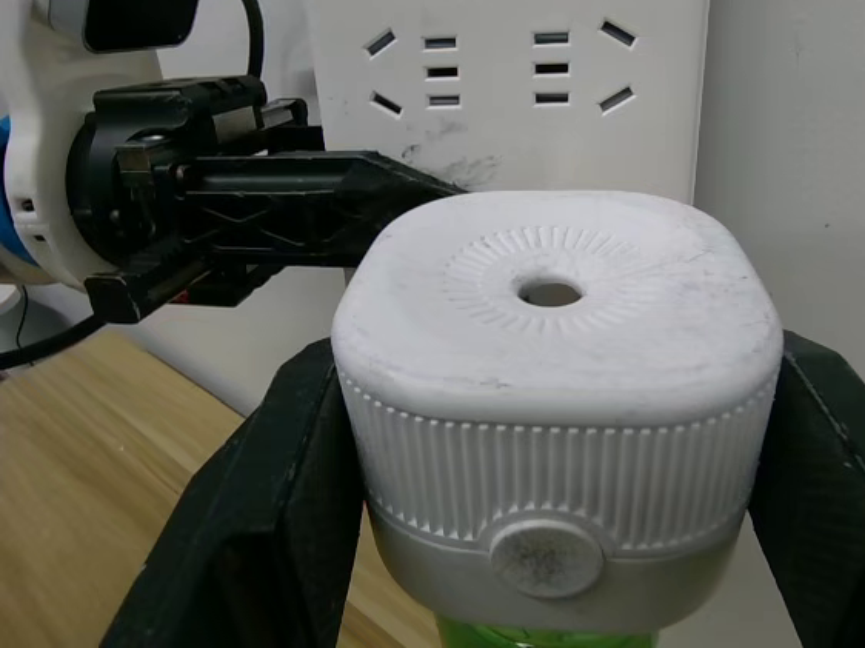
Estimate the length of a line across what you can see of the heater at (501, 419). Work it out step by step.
True size: about 5.0 cm
Edge pixels: (350, 419), (768, 419)
Size in pixels = 768 - 350 = 418 px
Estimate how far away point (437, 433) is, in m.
0.065
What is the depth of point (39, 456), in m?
0.430
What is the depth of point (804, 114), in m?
0.158
